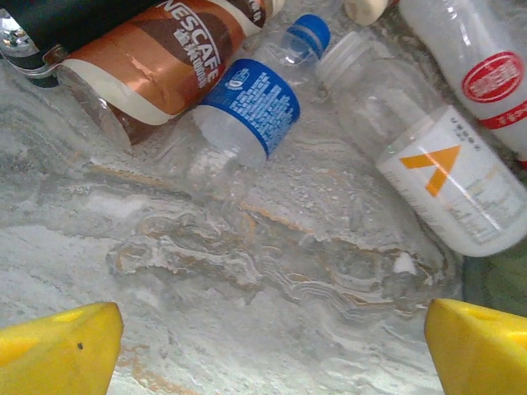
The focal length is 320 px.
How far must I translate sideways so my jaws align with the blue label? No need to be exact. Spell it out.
twelve millimetres to the left
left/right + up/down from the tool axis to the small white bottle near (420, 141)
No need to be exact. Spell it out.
ninety-nine millimetres to the right, thirteen millimetres up
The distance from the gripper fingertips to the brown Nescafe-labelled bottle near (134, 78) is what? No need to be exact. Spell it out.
one hundred forty millimetres
